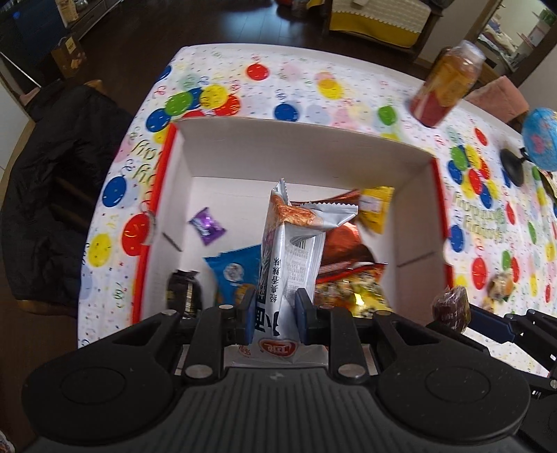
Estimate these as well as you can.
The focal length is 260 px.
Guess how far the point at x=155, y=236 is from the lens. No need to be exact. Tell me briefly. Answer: Relative to the camera, the point at x=155, y=236 sits at a depth of 8in.
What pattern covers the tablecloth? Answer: Multicoloured dots
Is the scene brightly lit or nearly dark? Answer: Brightly lit
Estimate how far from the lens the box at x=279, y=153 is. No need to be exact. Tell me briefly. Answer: The camera is separated from the box at x=279, y=153 by 11in.
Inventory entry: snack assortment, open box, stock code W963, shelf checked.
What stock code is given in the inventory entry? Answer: The stock code is W963.
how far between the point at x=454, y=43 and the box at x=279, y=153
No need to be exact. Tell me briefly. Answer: The actual distance between the point at x=454, y=43 and the box at x=279, y=153 is close to 90in.
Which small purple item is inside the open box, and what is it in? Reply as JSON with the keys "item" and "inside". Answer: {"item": "small purple wrapper", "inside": "open box"}
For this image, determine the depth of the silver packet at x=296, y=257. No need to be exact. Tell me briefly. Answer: The distance from the camera to the silver packet at x=296, y=257 is 6in.
